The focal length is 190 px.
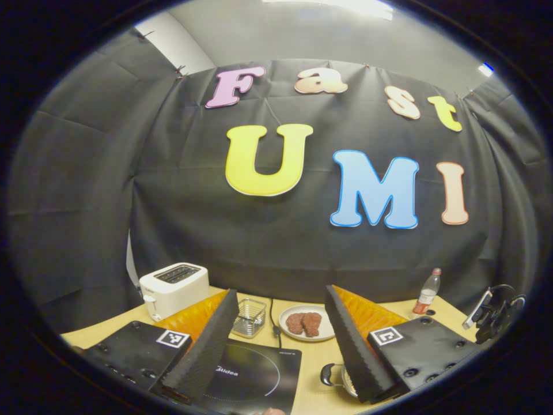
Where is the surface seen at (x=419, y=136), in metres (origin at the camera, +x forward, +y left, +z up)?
(0.631, -0.690, 0.393)

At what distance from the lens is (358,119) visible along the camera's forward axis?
680 mm

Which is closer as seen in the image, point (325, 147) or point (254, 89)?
point (325, 147)

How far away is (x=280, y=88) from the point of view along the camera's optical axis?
0.771 meters

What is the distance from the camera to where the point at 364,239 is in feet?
2.100

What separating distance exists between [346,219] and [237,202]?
0.426 meters

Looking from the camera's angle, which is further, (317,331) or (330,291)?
(317,331)

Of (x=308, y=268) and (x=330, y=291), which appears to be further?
(x=308, y=268)

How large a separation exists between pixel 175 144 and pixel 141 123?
0.311m

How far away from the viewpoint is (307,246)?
674 millimetres

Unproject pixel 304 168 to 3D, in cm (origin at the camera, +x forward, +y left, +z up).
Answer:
(68.9, -10.7, 17.3)

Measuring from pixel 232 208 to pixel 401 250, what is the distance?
0.717 m

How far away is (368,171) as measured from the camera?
65.4 centimetres

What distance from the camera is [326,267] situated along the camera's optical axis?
657 millimetres

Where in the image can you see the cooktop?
[254, 377]

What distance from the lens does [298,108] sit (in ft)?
2.392

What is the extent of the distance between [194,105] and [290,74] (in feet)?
1.905

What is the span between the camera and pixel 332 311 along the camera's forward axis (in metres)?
0.115
